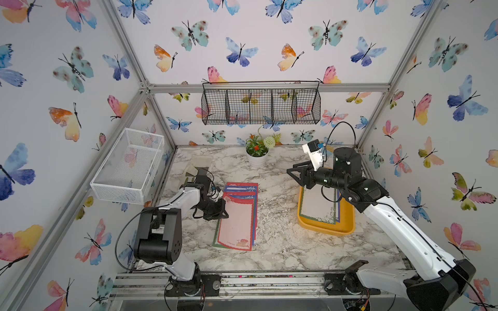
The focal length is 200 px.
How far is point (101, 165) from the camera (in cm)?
62.5
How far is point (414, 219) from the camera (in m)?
0.835
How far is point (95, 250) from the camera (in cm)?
69.0
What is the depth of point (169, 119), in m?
1.119
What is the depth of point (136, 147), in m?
0.818
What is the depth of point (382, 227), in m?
0.477
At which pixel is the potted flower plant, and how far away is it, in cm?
(257, 147), 101.2 cm
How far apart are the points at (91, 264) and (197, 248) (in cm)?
35.5
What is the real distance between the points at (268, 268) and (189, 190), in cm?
45.8
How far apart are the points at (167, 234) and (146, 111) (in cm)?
77.9
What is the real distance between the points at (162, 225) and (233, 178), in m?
0.587
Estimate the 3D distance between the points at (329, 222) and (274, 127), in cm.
60.5
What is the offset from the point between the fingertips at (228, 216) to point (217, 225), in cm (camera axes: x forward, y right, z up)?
0.7, -5.1, -4.1
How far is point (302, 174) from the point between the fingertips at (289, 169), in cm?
8.2
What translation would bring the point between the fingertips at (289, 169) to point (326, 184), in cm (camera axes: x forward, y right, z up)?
-9.5, 9.8, -4.5
